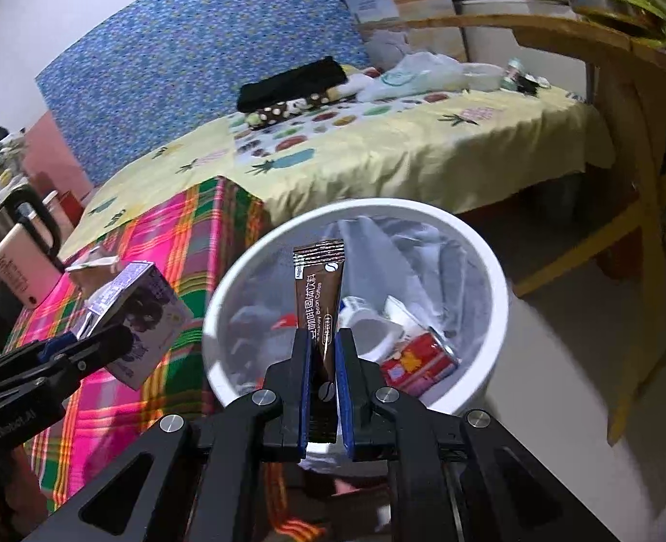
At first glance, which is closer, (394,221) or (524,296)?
(394,221)

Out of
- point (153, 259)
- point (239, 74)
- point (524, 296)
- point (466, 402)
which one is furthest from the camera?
point (239, 74)

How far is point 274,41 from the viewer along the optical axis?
105.2cm

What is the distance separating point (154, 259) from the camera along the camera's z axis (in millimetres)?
344

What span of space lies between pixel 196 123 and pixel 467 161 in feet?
4.062

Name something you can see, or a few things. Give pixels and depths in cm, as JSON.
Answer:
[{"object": "red can", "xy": [419, 362], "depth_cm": 25.6}, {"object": "brown coffee sachet", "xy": [318, 293], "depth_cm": 13.4}]

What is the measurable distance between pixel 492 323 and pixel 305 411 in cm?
14.2

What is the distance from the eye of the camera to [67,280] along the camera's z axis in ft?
1.305

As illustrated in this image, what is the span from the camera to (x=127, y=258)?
1.208 feet

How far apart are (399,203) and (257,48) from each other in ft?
4.214

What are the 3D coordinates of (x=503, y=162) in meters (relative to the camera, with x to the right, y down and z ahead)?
(0.393, -0.243, 0.571)

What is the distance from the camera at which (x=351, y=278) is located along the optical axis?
0.333m

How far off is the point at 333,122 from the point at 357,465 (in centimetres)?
83.1

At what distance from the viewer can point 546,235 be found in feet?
2.658

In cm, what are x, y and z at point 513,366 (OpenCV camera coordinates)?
(43.0, 22.6, 59.0)

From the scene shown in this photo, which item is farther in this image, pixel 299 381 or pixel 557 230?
pixel 557 230

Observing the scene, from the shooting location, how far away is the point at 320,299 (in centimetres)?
13.2

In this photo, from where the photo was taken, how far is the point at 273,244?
29.6cm
